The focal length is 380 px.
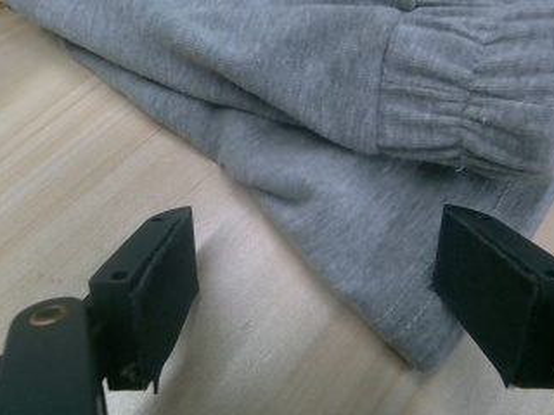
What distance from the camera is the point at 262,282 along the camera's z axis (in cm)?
10.8

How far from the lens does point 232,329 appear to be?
102 millimetres

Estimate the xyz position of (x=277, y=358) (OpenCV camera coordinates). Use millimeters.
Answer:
(0, 40, 99)

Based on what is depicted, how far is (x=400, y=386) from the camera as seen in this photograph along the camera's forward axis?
98mm

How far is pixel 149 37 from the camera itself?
0.12m

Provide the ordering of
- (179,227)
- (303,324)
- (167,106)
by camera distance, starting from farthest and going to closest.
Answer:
(167,106), (303,324), (179,227)

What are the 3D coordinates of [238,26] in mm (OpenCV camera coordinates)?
(-11, -52, 107)

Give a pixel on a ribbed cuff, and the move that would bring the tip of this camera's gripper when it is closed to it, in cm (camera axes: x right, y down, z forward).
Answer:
(468, 95), offset (3.8, -3.5, -1.6)

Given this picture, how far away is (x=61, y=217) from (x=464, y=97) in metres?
0.12

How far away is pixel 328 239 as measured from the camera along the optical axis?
0.346 ft

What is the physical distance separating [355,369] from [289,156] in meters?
0.06

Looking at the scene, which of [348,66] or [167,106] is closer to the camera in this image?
[348,66]

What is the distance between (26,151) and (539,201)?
168 mm

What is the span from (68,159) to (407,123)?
10.6cm

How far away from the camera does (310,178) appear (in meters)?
0.11

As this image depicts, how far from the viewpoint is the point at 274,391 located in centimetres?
9.6

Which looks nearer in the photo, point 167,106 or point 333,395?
point 333,395

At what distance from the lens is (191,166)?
123 mm
